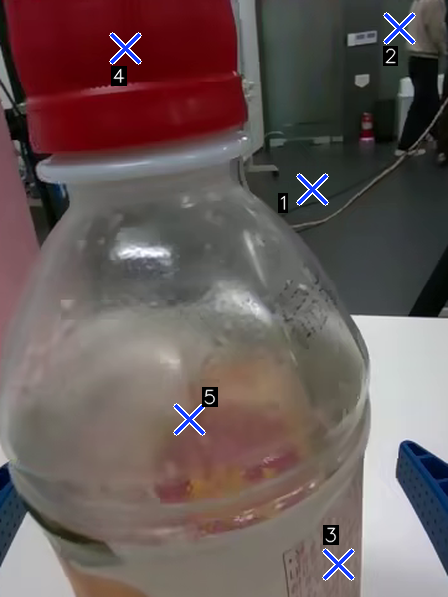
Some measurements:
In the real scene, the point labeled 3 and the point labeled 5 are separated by 0.045 m, point to point.
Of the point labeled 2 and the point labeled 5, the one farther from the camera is the point labeled 2.
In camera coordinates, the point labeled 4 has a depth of 0.063 m.
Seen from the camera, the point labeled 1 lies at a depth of 4.303 m.
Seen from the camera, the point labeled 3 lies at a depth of 0.084 m.
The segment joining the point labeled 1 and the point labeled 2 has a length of 2.770 m.
